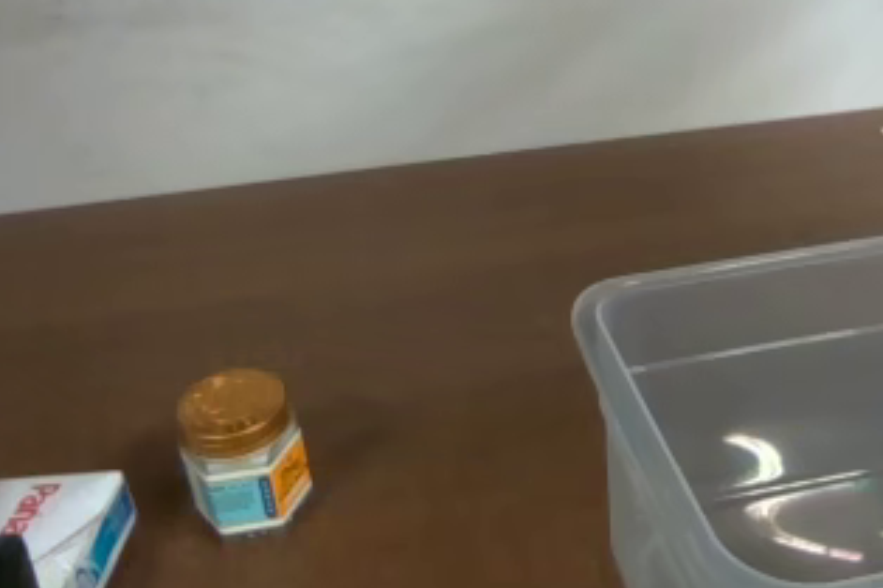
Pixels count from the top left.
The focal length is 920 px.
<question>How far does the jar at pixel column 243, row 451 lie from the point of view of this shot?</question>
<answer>31.8 cm</answer>
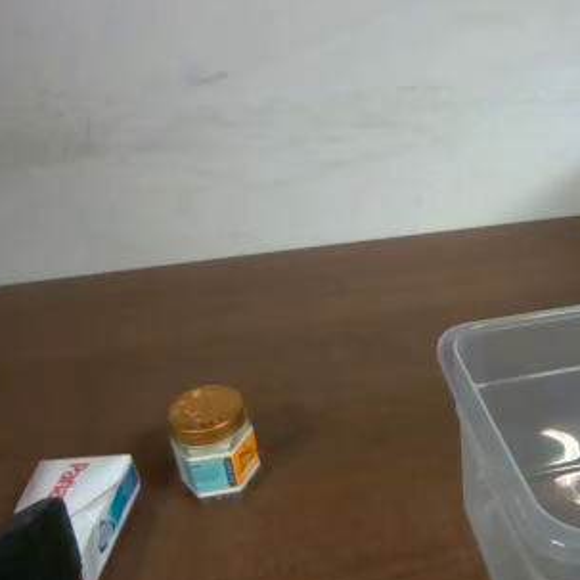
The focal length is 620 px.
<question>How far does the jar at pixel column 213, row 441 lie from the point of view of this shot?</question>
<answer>31.8 cm</answer>
